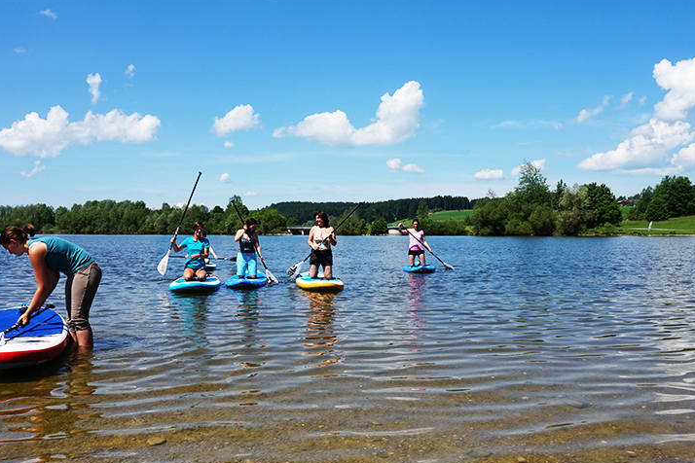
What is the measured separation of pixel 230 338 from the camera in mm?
9596

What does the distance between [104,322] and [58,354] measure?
383cm

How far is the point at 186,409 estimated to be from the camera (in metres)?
5.65

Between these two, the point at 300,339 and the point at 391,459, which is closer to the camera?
the point at 391,459

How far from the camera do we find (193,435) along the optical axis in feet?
16.1

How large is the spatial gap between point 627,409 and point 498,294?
10816 millimetres

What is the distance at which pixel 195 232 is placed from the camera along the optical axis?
16.0 m

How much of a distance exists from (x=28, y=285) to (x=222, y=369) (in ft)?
48.2

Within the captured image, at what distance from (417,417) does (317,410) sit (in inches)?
39.3

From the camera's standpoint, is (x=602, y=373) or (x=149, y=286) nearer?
(x=602, y=373)

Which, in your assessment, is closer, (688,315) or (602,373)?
(602,373)

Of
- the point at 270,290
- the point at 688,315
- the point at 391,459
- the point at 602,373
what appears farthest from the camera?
the point at 270,290

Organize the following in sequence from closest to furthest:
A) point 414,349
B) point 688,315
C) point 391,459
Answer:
point 391,459, point 414,349, point 688,315

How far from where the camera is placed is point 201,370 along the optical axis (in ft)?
24.0

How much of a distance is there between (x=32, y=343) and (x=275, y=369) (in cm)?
312

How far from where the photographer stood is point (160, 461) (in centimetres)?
432

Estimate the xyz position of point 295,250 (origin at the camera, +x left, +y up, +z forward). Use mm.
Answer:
(5171, -1941, 54971)

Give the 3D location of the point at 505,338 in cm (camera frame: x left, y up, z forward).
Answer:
(-268, -184, 941)

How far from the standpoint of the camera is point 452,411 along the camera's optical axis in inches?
217

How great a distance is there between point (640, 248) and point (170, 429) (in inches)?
2160

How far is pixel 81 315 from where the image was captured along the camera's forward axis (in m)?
8.28

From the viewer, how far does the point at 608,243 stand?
211 ft

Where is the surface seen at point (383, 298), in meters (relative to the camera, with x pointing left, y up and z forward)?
(-0.99, -1.88, 15.52)
